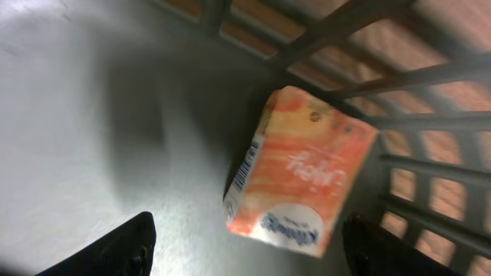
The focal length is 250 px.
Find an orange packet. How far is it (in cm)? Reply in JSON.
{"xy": [311, 145], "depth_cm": 11.1}
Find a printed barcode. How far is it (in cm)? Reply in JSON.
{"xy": [241, 175], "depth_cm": 11.8}
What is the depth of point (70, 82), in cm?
11.1
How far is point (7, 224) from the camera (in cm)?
11.4
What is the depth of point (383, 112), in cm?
11.6
